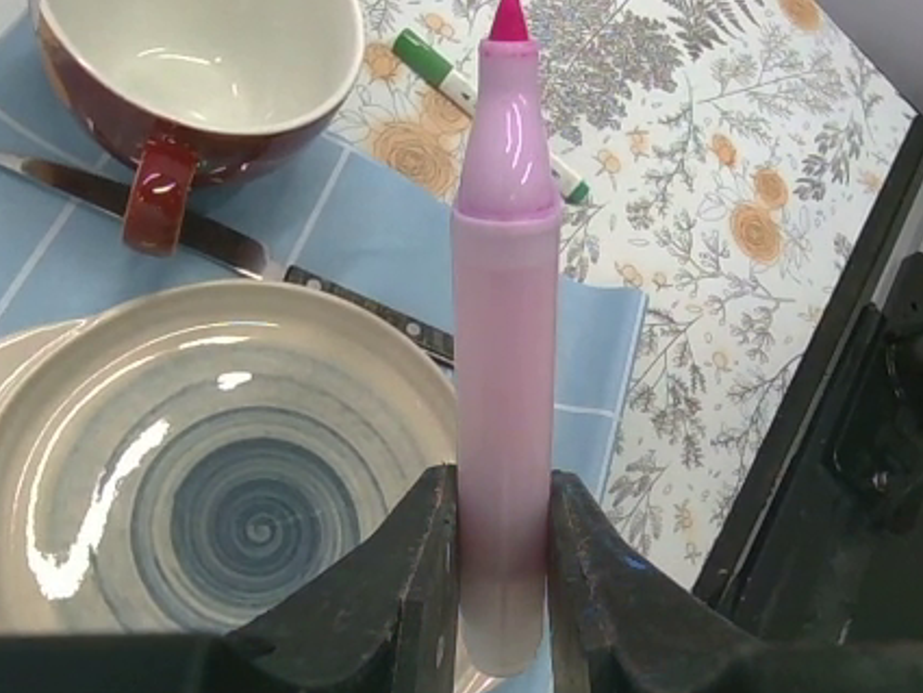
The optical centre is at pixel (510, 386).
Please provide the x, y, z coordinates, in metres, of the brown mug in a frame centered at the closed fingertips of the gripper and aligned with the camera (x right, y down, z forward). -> [-0.126, -0.167, 0.194]
